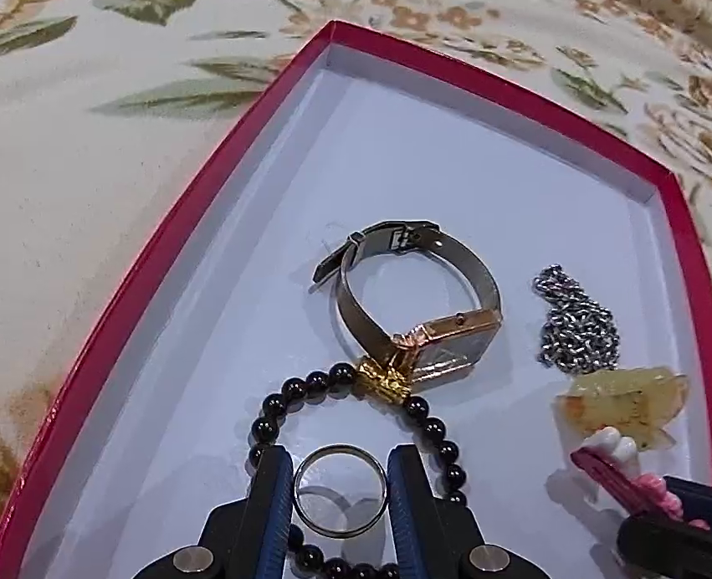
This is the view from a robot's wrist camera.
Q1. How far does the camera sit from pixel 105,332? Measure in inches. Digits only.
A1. 4.8

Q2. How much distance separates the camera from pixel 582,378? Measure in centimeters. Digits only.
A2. 17.0

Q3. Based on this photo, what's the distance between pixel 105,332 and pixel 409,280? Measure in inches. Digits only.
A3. 4.2

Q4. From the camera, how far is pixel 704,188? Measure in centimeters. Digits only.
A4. 31.0

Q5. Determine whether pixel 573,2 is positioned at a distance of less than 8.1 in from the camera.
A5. no

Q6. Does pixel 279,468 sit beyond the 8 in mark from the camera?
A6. no

